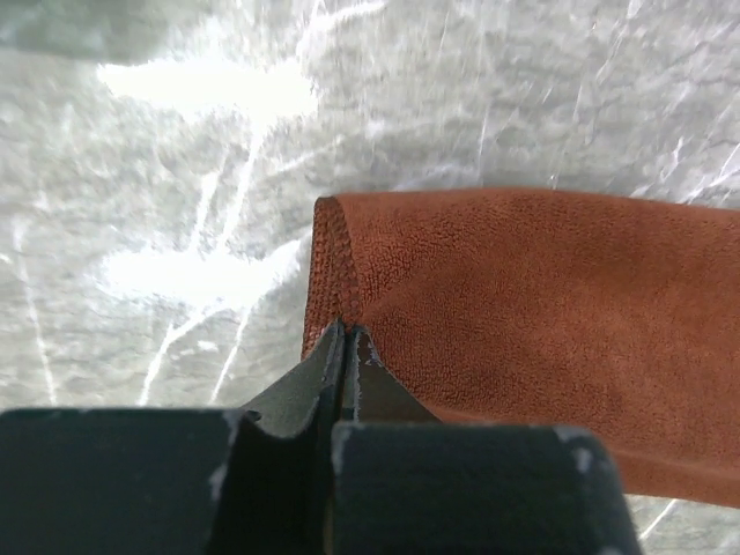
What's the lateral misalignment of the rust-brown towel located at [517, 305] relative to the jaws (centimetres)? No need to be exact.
right: 7 centimeters
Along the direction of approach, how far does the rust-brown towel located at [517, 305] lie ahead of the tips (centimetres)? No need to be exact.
around 4 centimeters
